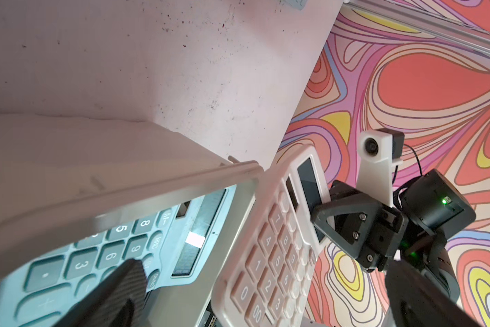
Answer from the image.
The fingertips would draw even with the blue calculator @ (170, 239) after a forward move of 8.5 centimeters.
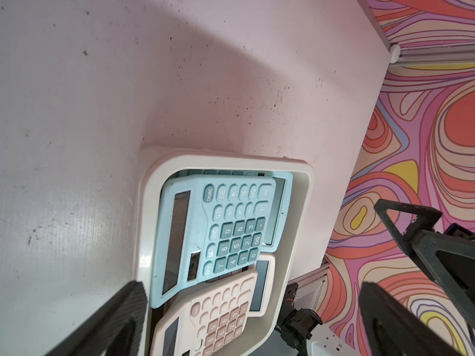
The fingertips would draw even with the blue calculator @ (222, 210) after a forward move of 12.0 centimeters.
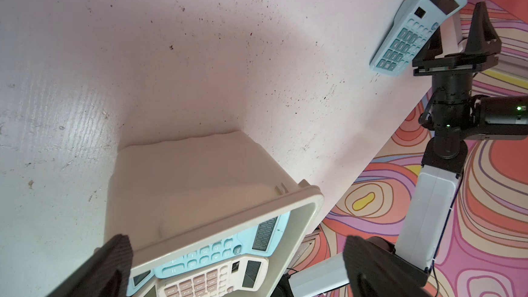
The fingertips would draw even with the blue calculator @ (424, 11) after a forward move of 31.2 centimeters.
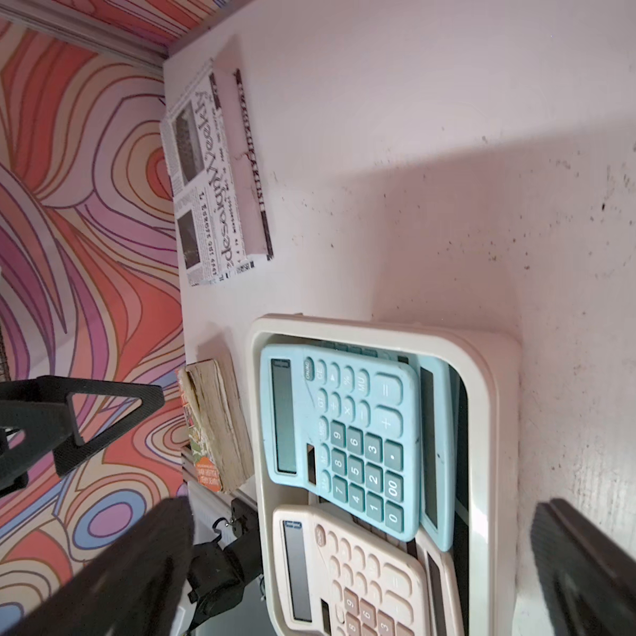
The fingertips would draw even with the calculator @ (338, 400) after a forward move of 15.5 centimeters.
